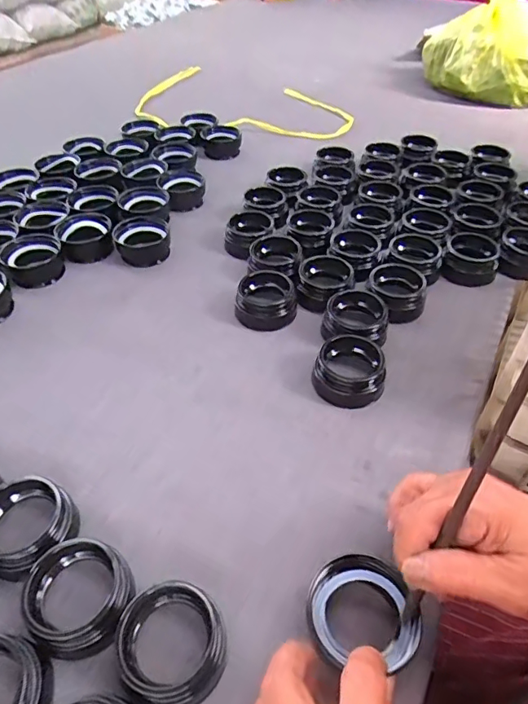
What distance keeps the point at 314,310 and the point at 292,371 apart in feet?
0.34

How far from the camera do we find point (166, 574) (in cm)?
33.4

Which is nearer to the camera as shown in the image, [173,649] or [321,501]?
[173,649]

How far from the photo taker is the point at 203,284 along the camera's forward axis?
1.897 feet

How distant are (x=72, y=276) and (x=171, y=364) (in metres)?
0.22

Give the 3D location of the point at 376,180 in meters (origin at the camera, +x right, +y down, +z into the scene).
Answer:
(0.172, -0.263, 0.728)

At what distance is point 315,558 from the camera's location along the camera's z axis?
0.35 meters

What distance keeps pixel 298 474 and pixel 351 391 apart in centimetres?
9.2

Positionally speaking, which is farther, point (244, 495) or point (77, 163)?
point (77, 163)

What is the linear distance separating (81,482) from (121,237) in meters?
0.34

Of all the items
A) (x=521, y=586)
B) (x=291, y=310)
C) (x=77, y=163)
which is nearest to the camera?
(x=521, y=586)

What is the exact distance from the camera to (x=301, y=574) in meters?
0.34

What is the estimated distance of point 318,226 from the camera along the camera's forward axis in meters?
0.64

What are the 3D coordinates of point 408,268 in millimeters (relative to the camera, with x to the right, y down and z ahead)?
(170, -98, 559)

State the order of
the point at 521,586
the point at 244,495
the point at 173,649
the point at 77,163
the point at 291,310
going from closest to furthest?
the point at 521,586
the point at 173,649
the point at 244,495
the point at 291,310
the point at 77,163

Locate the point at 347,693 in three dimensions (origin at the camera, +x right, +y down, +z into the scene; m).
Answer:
(0.041, 0.169, 0.236)

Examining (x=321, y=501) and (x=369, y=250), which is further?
(x=369, y=250)

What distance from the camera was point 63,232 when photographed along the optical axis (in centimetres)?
60.2

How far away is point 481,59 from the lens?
36.49 inches

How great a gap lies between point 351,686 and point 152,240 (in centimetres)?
51.5

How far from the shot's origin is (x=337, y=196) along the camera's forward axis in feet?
2.29

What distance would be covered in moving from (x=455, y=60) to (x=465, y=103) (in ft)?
0.28

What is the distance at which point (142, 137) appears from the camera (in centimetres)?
84.5
